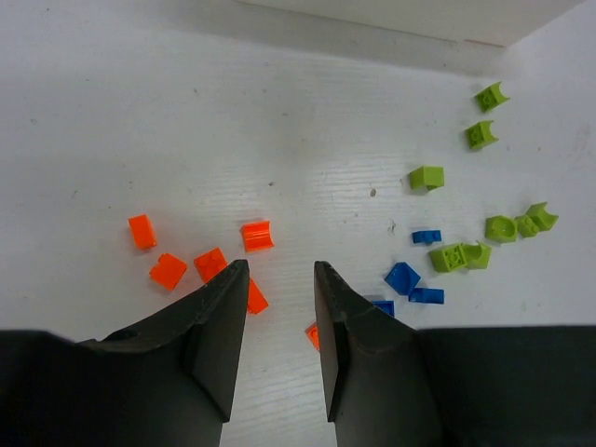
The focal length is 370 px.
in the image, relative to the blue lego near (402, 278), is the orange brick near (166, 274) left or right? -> left
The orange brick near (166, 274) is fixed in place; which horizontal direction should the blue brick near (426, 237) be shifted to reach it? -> left
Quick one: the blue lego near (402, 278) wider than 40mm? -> Nope
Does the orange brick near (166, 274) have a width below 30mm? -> Yep
